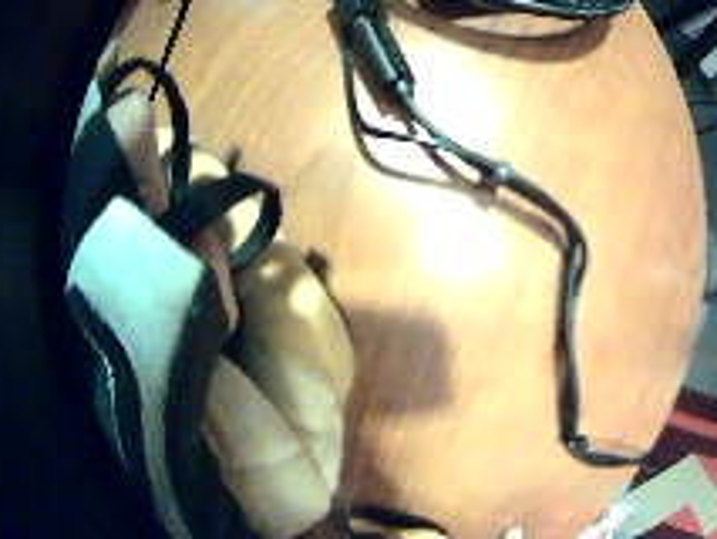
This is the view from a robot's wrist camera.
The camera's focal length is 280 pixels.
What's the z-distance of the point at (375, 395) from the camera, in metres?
The point at (375, 395) appears at a camera distance of 0.094 m.
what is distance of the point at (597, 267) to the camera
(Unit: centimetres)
The z-distance from the camera to the point at (597, 267) is 7.9 cm.
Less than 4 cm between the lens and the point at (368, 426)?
No
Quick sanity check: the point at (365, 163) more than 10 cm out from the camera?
No
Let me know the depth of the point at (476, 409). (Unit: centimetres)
Along the camera's viewing axis, the point at (476, 409) is 9.2 cm out.
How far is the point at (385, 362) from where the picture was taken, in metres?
Seen from the camera, the point at (385, 362) lies at a depth of 0.091 m.
